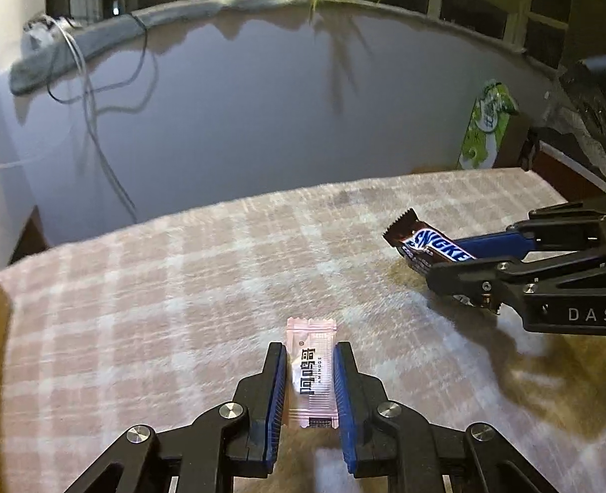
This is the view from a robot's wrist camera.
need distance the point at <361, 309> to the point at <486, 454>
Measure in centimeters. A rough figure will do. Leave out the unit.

12

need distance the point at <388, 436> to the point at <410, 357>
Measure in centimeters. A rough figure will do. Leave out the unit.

9

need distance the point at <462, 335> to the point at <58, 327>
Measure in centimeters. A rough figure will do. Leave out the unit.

26

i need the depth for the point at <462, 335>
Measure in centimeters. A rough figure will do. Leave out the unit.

16

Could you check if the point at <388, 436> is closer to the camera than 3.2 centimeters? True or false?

False

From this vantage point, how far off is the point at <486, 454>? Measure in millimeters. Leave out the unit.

51

